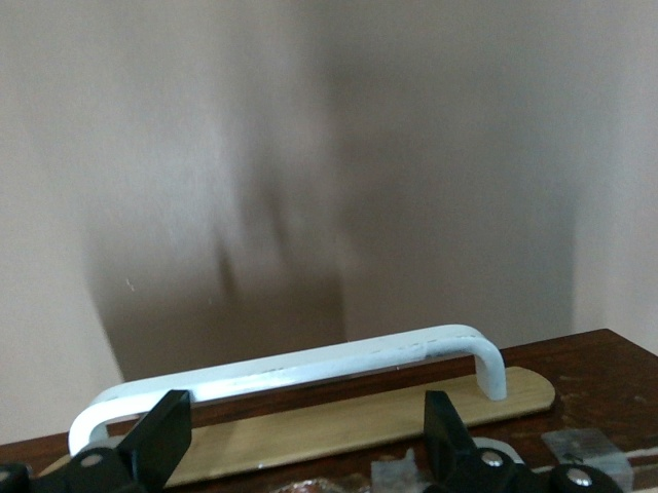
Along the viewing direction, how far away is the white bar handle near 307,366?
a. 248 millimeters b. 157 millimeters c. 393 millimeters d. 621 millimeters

b

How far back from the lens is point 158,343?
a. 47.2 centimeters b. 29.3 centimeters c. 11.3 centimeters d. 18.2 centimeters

b

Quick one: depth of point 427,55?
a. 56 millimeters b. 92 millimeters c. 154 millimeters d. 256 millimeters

d

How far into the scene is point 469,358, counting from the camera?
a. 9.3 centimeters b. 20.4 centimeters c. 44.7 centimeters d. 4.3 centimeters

b

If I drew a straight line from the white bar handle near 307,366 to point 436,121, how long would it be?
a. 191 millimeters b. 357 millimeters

a

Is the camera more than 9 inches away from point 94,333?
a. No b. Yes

b

